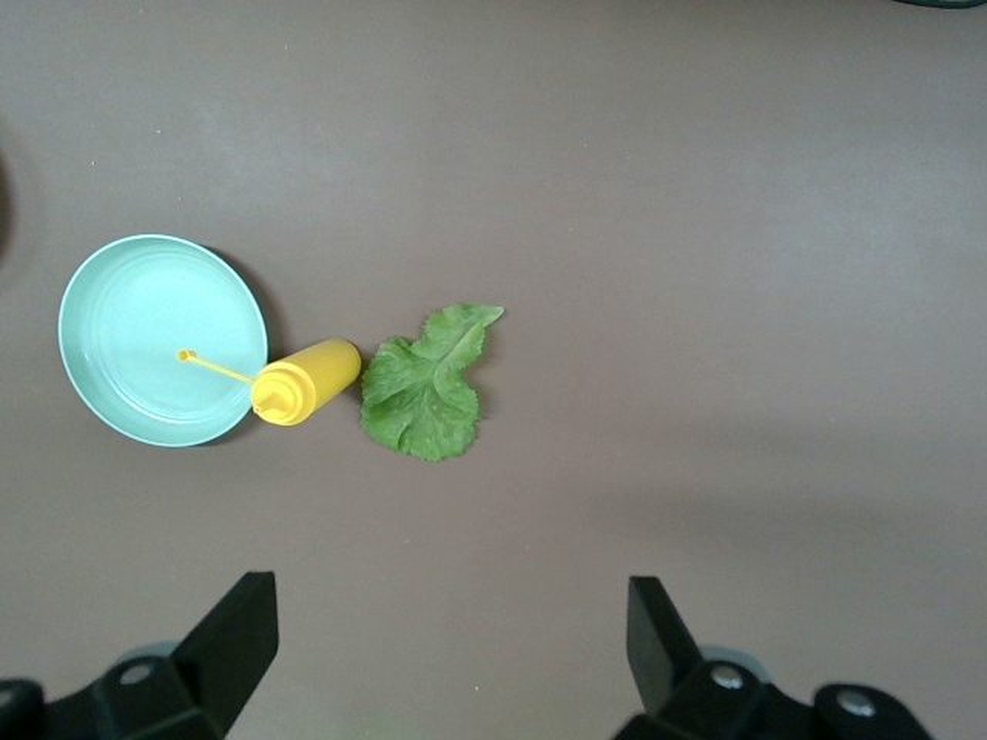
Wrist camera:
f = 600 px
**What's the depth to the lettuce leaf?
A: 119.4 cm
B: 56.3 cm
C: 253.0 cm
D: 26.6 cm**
B

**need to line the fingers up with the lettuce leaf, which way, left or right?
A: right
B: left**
B

